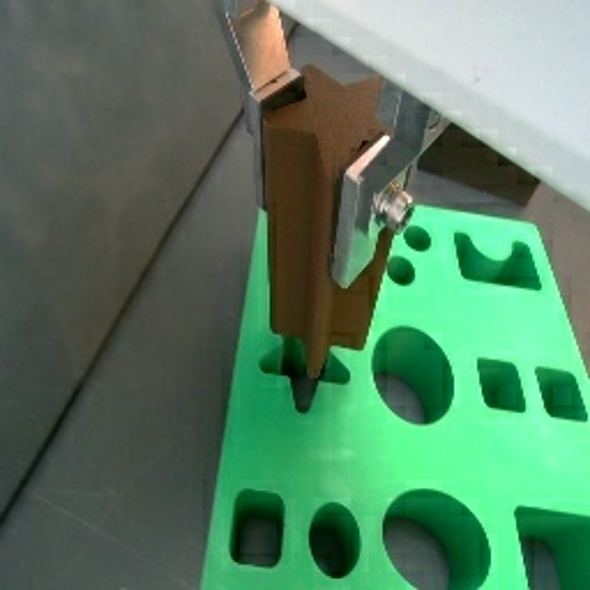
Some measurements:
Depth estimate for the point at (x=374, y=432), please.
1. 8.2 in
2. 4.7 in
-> 1. 8.2 in
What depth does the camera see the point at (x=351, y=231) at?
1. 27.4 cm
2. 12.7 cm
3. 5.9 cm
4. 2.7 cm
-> 2. 12.7 cm
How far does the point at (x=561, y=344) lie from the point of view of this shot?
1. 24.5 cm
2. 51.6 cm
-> 1. 24.5 cm
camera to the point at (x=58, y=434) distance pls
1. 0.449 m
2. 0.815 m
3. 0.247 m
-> 3. 0.247 m
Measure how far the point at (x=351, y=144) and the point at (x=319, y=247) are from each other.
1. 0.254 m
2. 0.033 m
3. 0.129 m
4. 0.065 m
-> 2. 0.033 m
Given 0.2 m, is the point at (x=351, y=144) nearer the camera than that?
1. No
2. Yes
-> 2. Yes
